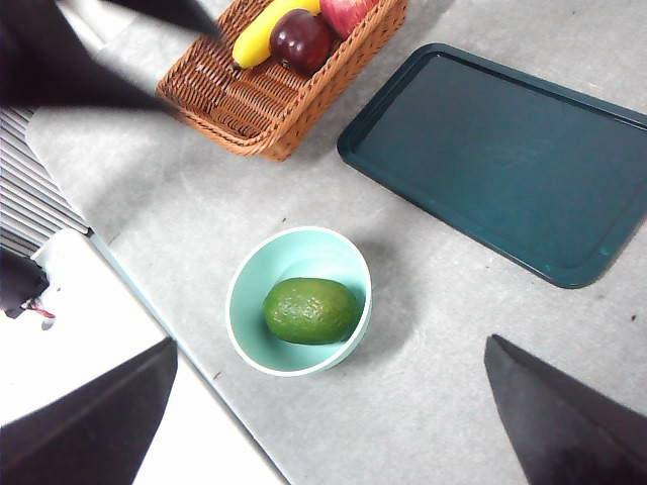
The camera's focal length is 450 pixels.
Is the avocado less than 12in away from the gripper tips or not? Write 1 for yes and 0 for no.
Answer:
1
